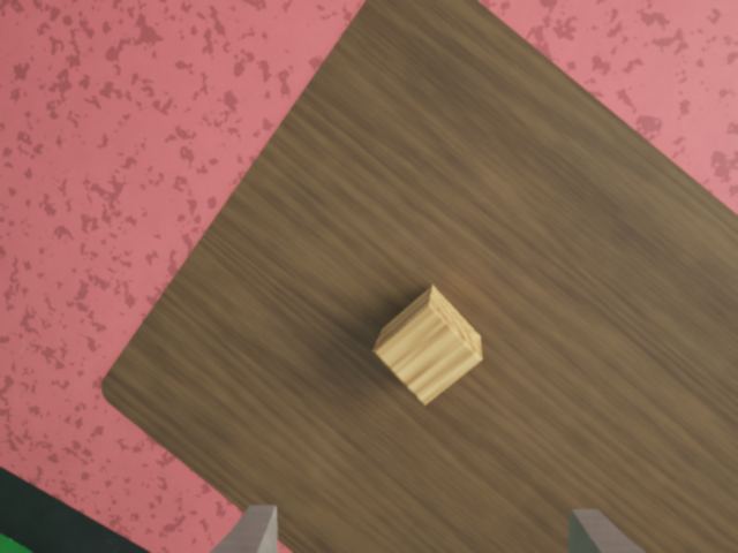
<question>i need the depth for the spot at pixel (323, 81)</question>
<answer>26.3 centimeters</answer>
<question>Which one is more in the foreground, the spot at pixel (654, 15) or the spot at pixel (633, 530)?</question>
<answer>The spot at pixel (654, 15)</answer>
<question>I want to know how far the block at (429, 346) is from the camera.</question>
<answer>24.6 centimeters</answer>
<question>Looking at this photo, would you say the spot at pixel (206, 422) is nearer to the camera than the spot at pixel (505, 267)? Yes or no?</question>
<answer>No</answer>
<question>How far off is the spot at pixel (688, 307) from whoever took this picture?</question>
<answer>25.8 centimeters</answer>
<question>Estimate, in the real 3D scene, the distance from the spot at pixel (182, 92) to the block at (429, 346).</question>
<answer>17.7 centimeters</answer>
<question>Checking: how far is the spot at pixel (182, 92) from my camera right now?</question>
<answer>27.6 centimeters</answer>
